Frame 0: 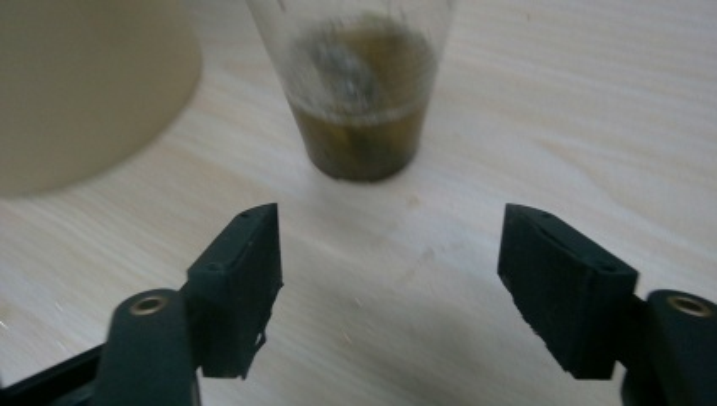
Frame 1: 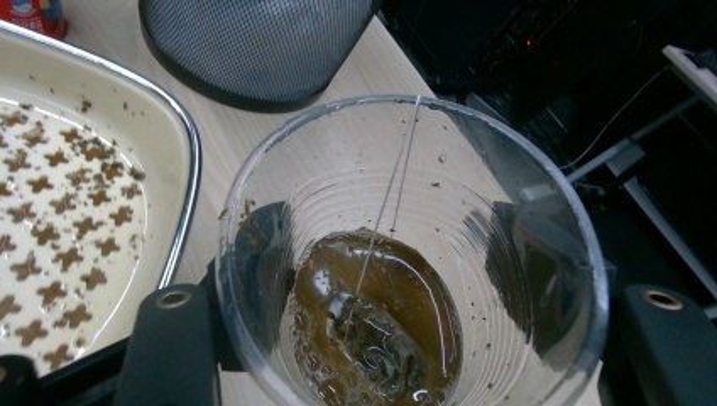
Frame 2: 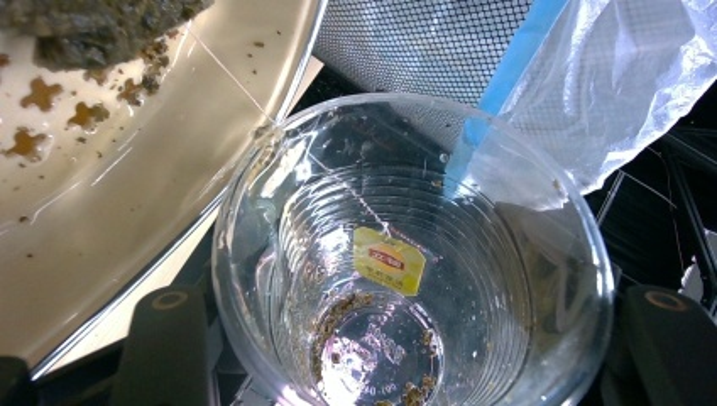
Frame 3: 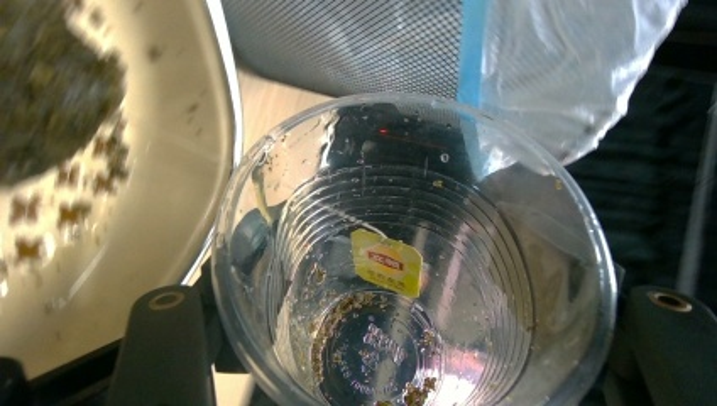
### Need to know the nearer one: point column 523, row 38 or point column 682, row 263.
Point column 523, row 38.

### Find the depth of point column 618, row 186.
1.669 metres.

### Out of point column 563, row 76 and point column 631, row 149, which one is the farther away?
Point column 631, row 149.

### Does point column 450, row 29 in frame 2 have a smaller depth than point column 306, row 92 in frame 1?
Yes.

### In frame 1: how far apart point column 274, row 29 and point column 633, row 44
1.524 metres.

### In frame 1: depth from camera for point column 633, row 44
1.301 metres.

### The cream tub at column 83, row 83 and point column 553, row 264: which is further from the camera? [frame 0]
The cream tub at column 83, row 83.

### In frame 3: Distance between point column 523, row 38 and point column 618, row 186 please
1.780 metres.

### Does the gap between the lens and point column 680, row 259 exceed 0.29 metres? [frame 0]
No.

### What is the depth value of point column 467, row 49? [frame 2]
0.241 metres.

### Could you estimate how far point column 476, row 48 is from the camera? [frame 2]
0.239 metres.

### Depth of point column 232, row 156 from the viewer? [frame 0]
0.163 metres.

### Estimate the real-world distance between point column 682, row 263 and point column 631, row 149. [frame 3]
0.531 metres.

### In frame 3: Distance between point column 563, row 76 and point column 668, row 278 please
1.819 metres.

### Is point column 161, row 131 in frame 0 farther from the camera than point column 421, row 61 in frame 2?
No.

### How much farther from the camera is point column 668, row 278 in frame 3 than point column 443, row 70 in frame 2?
1.321 metres.

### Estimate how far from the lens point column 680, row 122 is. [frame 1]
1.384 metres.

